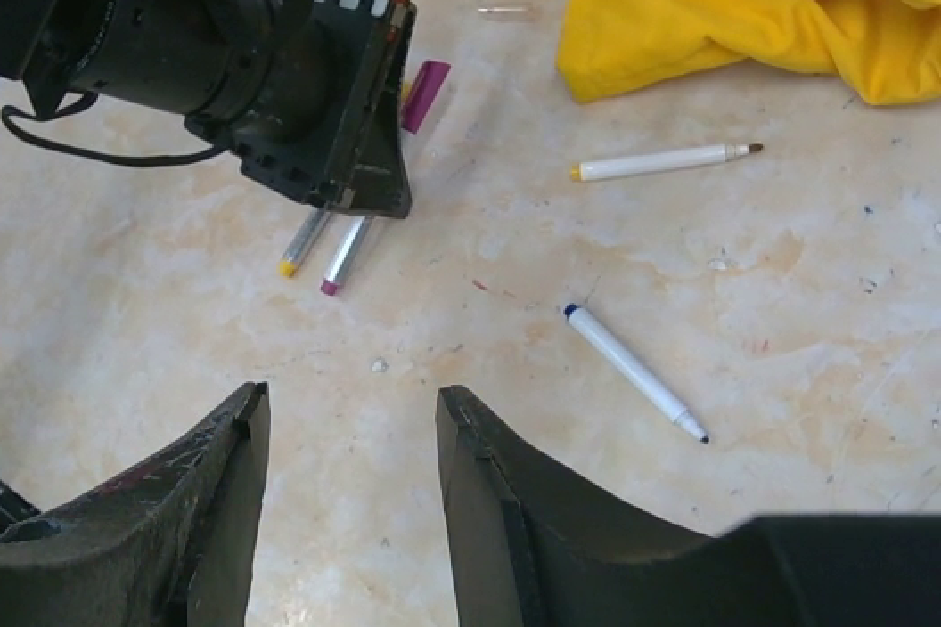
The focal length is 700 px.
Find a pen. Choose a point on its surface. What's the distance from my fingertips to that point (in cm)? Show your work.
Where the fingertips would meet: at (354, 405), depth ≈ 14.9 cm
Pen: at (580, 317), depth ≈ 32.5 cm
Ahead = object depth − fingertip depth = 32.5 − 14.9 = 17.6 cm
Right of the fingertips ≈ 10.0 cm
Down from the fingertips ≈ -1.7 cm
Total distance = √(ahead² + right² + down²) = √(17.6² + 10.0² + (-1.7)²) = 20.3 cm
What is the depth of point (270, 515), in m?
0.37
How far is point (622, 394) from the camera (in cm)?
31.4
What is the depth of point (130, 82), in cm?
23.8
